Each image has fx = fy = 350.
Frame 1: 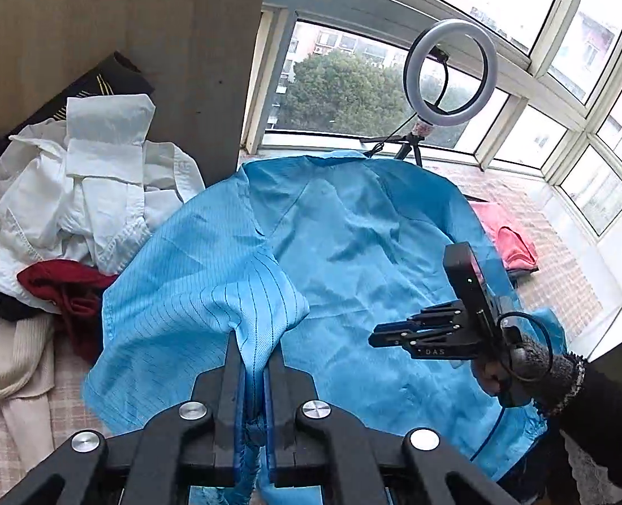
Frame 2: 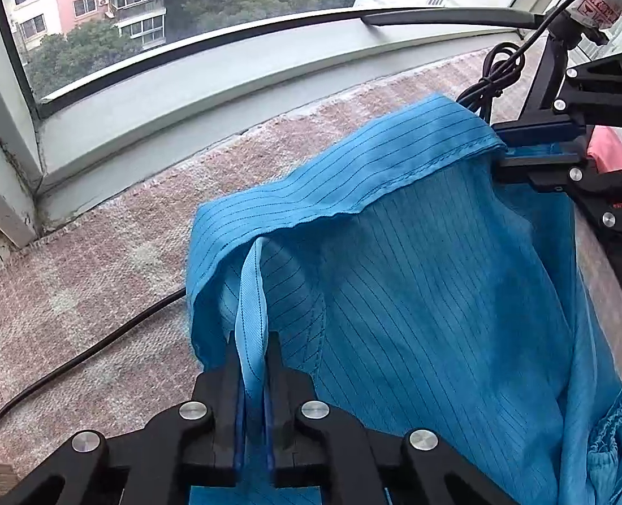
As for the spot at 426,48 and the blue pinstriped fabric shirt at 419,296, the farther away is the spot at 426,48.
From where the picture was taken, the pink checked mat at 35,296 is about 5.2 inches away.
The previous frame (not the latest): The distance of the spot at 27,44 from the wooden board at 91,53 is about 4.1 inches.
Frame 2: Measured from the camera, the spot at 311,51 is 9.5 inches away.
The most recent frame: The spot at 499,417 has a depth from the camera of 6.1 inches.
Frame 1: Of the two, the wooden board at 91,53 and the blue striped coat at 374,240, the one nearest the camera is the wooden board.
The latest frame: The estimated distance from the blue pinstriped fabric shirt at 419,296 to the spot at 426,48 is 12.6 inches.
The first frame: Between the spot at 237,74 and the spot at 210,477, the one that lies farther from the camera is the spot at 237,74.
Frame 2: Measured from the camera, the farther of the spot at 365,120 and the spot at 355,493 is the spot at 365,120.
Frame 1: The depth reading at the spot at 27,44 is 11.5 inches.
